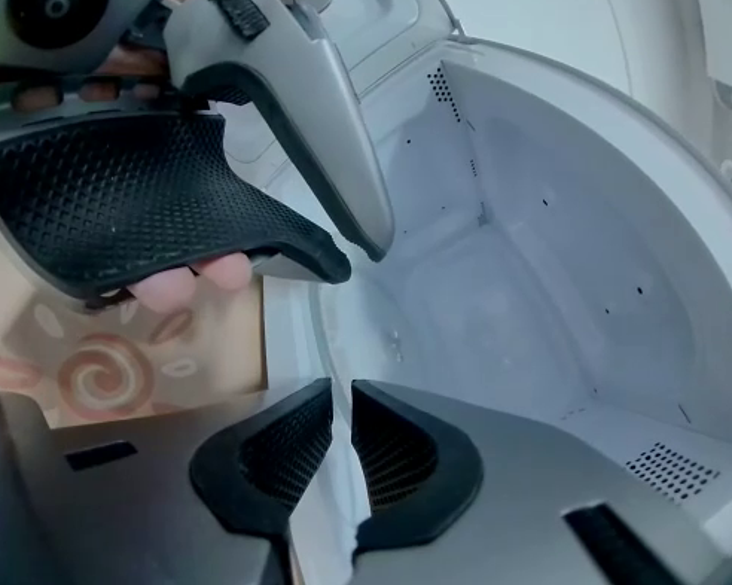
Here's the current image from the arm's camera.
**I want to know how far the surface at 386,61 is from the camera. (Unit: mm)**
120 mm

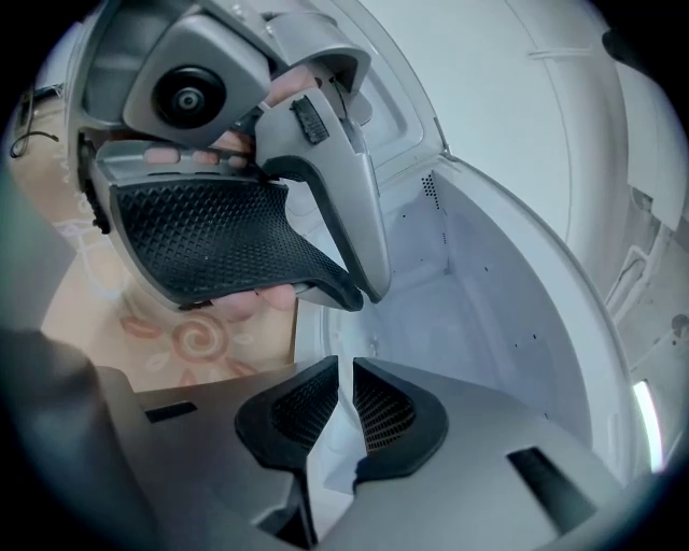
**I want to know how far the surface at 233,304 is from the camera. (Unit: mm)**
69 mm

